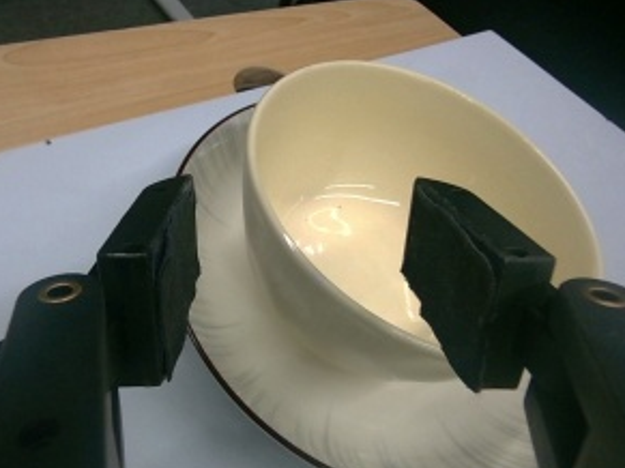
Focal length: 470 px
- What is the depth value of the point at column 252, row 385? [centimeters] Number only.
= 15.2
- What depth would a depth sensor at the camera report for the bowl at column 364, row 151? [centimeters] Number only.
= 21.0
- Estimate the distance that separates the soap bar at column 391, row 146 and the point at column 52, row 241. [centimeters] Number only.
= soap bar not visible
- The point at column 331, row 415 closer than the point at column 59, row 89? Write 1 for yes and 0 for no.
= 1
